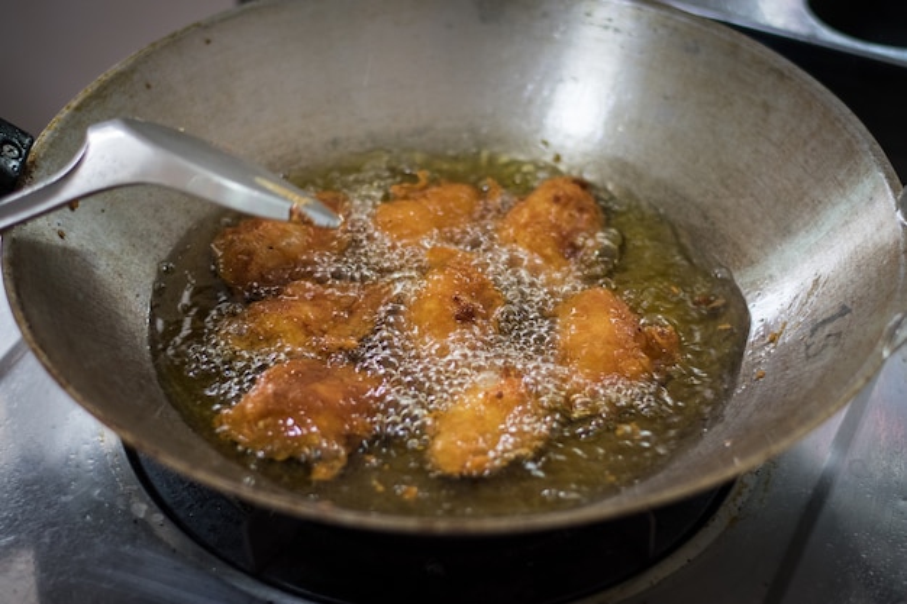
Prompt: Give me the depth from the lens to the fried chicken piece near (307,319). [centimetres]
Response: 52.9 centimetres

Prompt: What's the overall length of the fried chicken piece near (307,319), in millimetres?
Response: 70 millimetres

